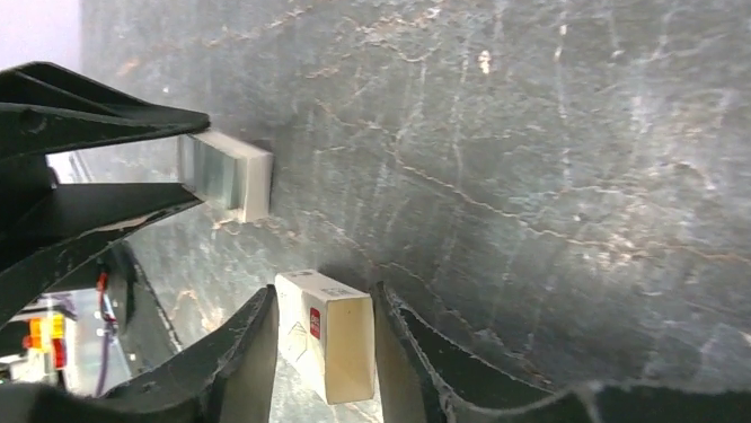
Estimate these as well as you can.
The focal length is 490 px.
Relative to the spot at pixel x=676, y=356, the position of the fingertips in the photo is higher.
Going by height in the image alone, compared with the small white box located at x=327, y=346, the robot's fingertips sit higher.
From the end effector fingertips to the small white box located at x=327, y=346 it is 0.6in.
